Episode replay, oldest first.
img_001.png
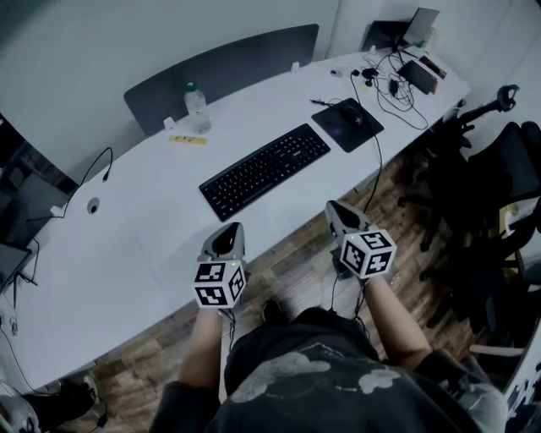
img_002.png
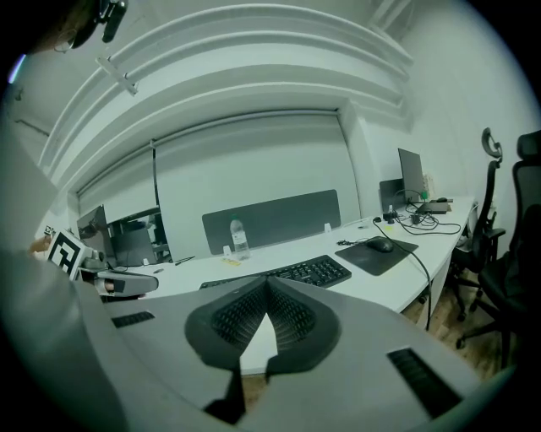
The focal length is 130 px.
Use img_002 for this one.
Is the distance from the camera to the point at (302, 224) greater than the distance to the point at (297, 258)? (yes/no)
Yes.
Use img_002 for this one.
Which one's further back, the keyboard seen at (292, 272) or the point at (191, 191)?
point at (191, 191)
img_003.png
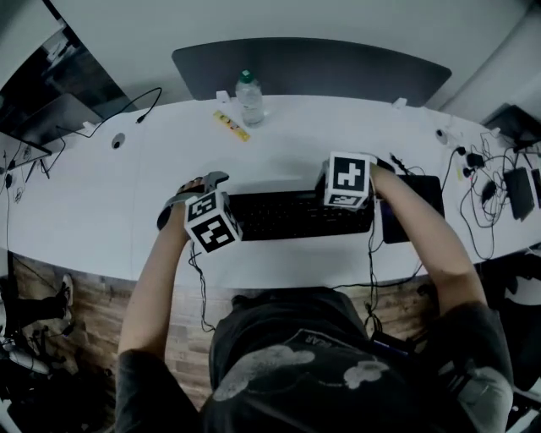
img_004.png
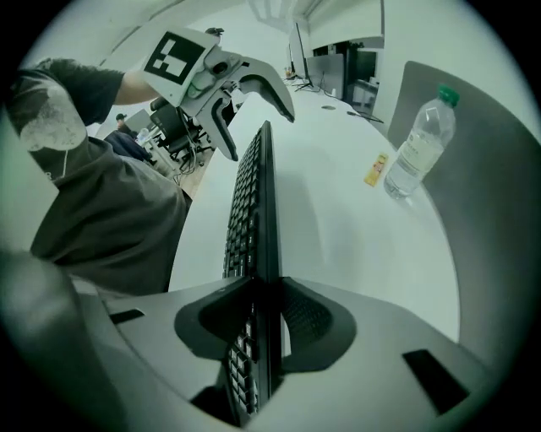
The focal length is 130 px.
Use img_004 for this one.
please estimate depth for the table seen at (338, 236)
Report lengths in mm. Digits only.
196
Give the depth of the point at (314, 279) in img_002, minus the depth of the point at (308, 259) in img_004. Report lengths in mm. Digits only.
119
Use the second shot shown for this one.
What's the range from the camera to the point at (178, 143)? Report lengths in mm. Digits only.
870
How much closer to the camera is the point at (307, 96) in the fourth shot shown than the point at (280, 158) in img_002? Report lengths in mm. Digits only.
366
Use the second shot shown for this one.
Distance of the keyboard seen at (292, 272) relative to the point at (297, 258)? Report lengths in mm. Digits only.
137
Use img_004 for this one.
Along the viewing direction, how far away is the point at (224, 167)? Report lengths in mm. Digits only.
346
